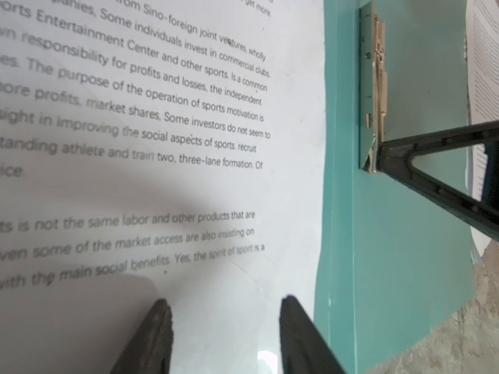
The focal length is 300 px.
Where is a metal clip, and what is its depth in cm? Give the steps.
Pixel: (373, 69)
Opposite edges: (373, 11), (373, 173)
Apparent span = 173 - 11 = 162 px
Real span ≈ 9.0 cm
Distance from the camera = focal length * real span / apparent span = 300 * 9.0 / 162 = 16.7 cm
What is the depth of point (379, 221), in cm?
18.5
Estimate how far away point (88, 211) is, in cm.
8.2
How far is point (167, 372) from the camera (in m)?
0.087
